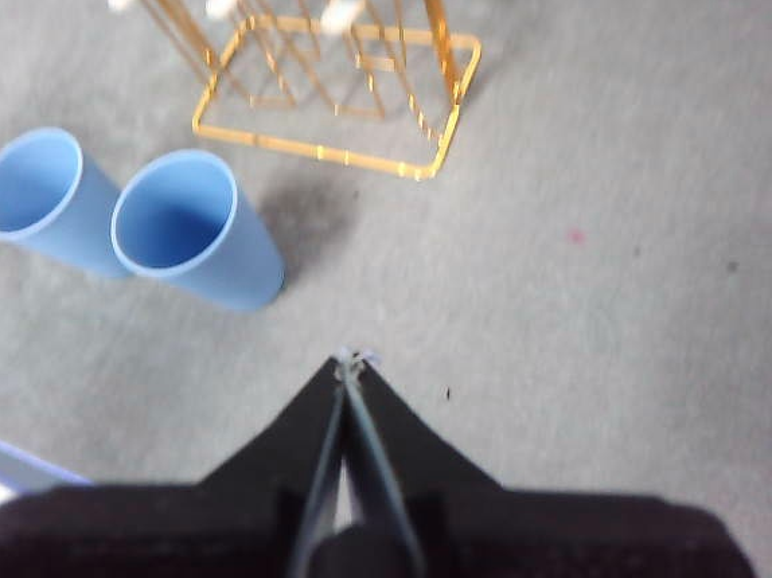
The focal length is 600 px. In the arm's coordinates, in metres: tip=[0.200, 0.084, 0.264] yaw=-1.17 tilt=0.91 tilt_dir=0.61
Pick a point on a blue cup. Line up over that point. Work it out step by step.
Blue cup: at (187, 231)
Going straight down, the gripper lands at: (461, 509)
Gap right in the image ≈ -0.172 m
Gap up in the image ≈ 0.177 m
Image right, in the arm's axes = (cos(yaw), sin(yaw)) = (cos(-1.17), sin(-1.17)) = (0.390, -0.921)
Image up, in the arm's axes = (-sin(yaw), cos(yaw)) = (0.921, 0.390)
Move = gap right × image right + gap up × image up = -0.172 × (0.390, -0.921) + 0.177 × (0.921, 0.390) = (0.096, 0.227) m
New position = tip + move = (0.200, 0.084) + (0.096, 0.227) = (0.296, 0.311) m
Length of the move = √(0.096² + 0.227²) = 0.246 m
Lined up before the move (within 0.02 m)? 0.246 ≥ 0.02, so no
